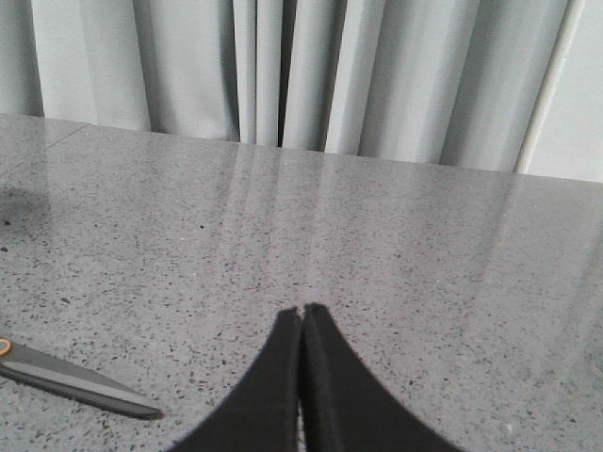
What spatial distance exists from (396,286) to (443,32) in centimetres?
37.4

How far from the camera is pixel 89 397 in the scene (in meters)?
0.197

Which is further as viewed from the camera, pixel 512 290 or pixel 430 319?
pixel 512 290

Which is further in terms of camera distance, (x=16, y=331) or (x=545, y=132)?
(x=545, y=132)

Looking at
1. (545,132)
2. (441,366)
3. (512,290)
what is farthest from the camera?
(545,132)

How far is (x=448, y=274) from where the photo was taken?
34.6cm

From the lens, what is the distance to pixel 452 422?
0.216 meters

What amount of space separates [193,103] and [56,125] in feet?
0.536

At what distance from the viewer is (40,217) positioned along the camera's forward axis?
345 millimetres

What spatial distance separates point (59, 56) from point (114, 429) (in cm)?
49.3

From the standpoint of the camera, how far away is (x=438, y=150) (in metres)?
0.627

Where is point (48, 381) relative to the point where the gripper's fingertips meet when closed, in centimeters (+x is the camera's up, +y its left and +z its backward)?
(-4.0, 11.1, -8.3)

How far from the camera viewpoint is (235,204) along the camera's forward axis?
411 mm

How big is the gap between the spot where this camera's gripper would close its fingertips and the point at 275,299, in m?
0.171

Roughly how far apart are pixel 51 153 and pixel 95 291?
25.7 centimetres

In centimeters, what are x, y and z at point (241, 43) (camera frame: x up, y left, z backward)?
(20.7, 7.6, -55.6)

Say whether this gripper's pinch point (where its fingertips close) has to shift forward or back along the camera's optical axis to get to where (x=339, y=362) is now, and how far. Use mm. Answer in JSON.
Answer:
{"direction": "back", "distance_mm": 32}

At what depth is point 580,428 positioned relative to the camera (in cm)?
22.2

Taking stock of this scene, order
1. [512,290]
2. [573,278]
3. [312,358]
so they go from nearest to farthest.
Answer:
[312,358] → [512,290] → [573,278]

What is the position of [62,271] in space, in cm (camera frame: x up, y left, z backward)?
(-3.4, 14.8, -28.5)

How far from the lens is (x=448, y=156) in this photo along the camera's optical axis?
63.8cm

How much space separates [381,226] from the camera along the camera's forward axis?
0.410 m

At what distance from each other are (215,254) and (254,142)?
308 mm

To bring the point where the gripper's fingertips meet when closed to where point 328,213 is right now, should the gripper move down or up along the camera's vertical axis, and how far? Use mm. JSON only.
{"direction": "up", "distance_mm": 35}

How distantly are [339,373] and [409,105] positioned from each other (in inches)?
22.23

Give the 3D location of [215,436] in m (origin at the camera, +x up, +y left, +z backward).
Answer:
(-0.030, 0.012, -0.064)
